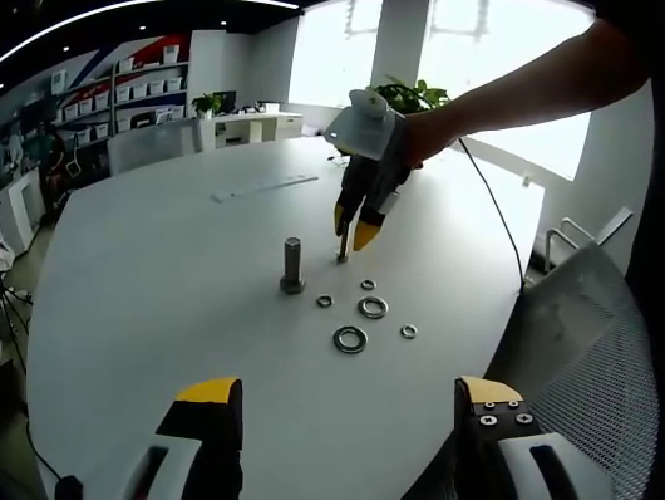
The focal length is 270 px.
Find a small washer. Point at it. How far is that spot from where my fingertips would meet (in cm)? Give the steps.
Where the fingertips would meet: pixel (346, 391), depth ~ 11.6 cm
Small washer: pixel (341, 331), depth ~ 28.1 cm
Ahead = object depth - fingertip depth = 28.1 - 11.6 = 16.5 cm
Right of the fingertips ~ -0.1 cm
Down from the fingertips ~ 1.1 cm
Total distance = sqrt(ahead**2 + right**2 + down**2) = sqrt(16.5**2 + (-0.1)**2 + 1.1**2) = 16.5 cm
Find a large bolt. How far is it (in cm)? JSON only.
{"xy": [291, 283], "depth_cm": 32.1}
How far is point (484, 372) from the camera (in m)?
0.25
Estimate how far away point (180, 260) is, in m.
0.35
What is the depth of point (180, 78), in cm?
395.2
